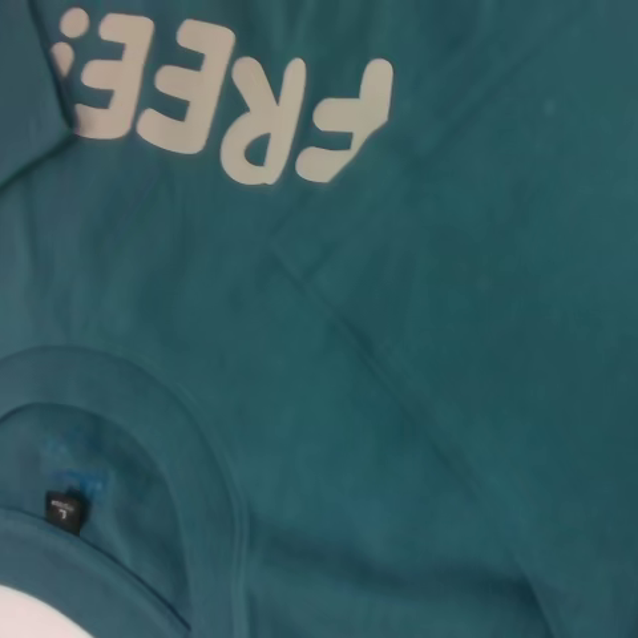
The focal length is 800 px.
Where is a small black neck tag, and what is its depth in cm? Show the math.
Location: (64, 511)
Edge pixels: (67, 492), (67, 531)
Apparent size = 531 - 492 = 39 px
True size ~ 1.5 cm
Distance from the camera = focal length * true size / apparent size = 800 * 1.5 / 39 = 30.8 cm
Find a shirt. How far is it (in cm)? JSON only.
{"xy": [525, 266], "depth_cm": 27.4}
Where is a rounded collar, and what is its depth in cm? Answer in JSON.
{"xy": [168, 440], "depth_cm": 31.2}
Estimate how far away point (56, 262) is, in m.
0.34
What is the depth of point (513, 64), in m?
0.29
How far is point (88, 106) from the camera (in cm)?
35.2
